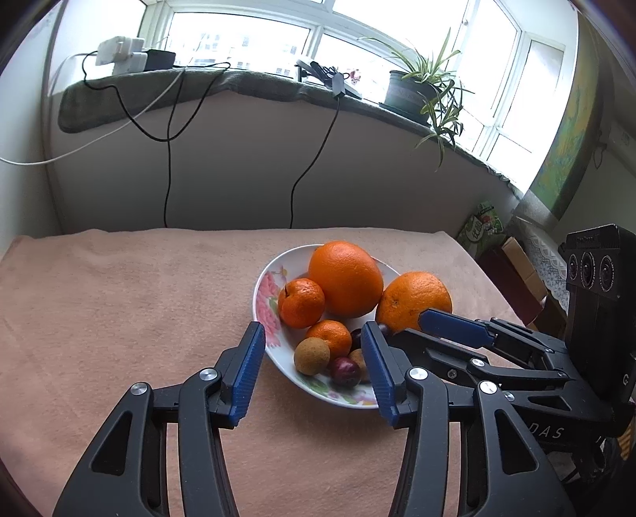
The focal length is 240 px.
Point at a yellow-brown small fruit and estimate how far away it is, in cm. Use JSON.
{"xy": [312, 354], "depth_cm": 15.9}
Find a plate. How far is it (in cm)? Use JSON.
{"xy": [290, 264], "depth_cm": 24.2}
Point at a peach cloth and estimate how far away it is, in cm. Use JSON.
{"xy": [111, 291], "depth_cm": 17.9}
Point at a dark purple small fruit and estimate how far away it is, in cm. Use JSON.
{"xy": [345, 372], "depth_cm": 16.1}
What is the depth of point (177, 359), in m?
0.16
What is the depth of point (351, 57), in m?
0.88
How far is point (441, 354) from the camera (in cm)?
10.6
